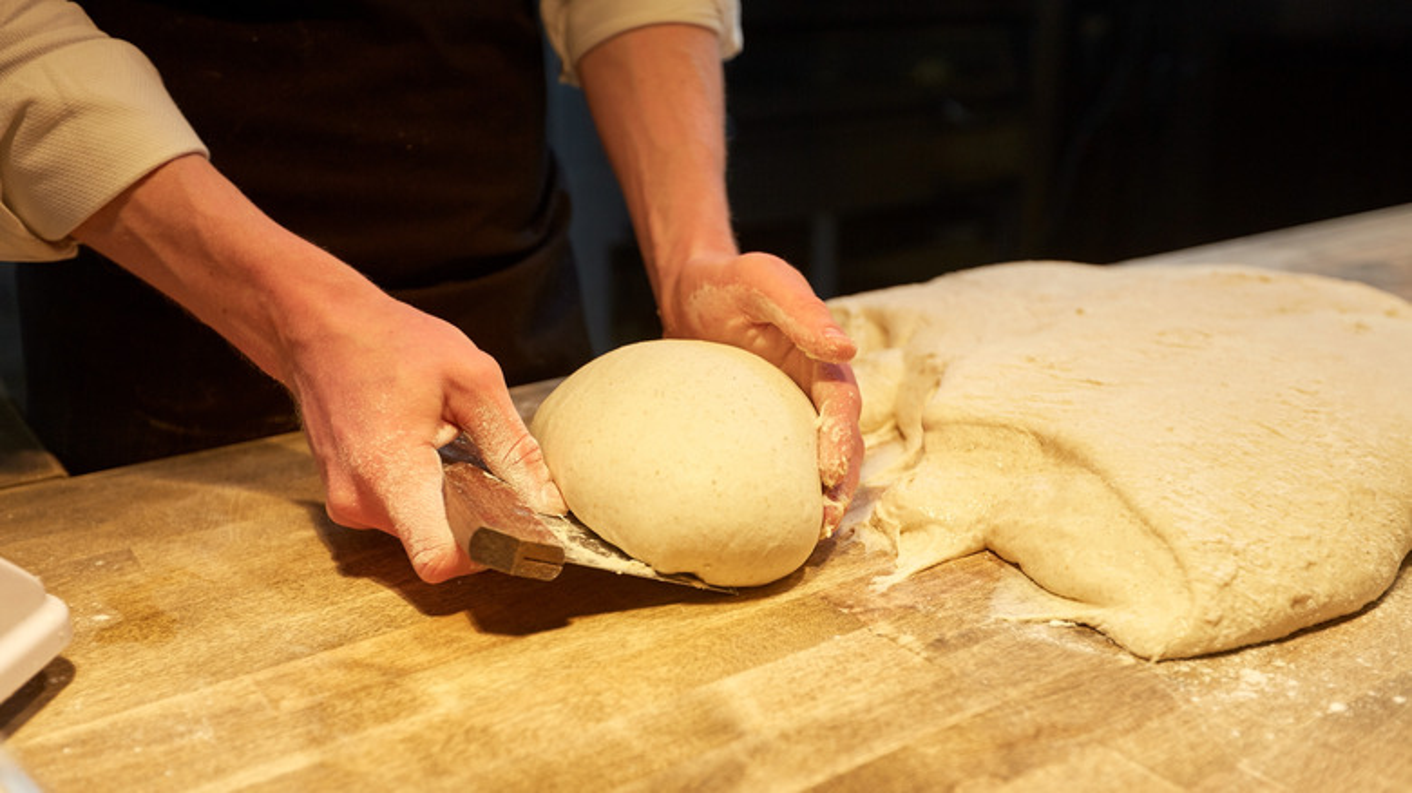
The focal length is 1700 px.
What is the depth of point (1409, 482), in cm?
95.6
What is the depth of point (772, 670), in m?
0.841
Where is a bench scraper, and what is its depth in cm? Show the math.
Pixel: (527, 527)
Opposite edges: (444, 491), (730, 589)
Apparent size = √((730 - 444)² + (589 - 491)²) = 302 px
True size ≈ 15.0 cm
Distance = focal length · true size / apparent size = 1700 · 15.0 / 302 = 84.4 cm
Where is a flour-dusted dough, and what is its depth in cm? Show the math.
Pixel: (690, 460)
Opposite edges: (549, 395), (820, 522)
Apparent size = √((820 - 549)² + (522 - 395)²) = 299 px
True size ≈ 15.9 cm
Distance = focal length · true size / apparent size = 1700 · 15.9 / 299 = 90.4 cm
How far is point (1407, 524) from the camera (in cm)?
94.3
